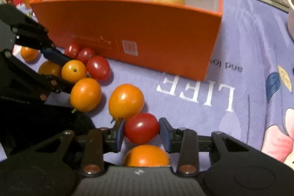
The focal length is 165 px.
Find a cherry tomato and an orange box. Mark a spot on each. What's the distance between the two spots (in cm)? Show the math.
Cherry tomato: pixel (141, 128), depth: about 13.1 cm
Orange box: pixel (135, 28), depth: about 17.6 cm
Difference in the image plane: about 9.8 cm
Depth difference = 17.6 - 13.1 = 4.5 cm
Total distance = sqrt(difference in the image plane^2 + depth difference^2) = sqrt(9.8^2 + 4.5^2) = 10.8 cm
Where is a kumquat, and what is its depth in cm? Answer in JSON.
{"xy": [74, 71], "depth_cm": 19.9}
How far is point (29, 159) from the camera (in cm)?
5.3
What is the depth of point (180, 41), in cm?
16.7
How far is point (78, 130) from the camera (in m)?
0.165
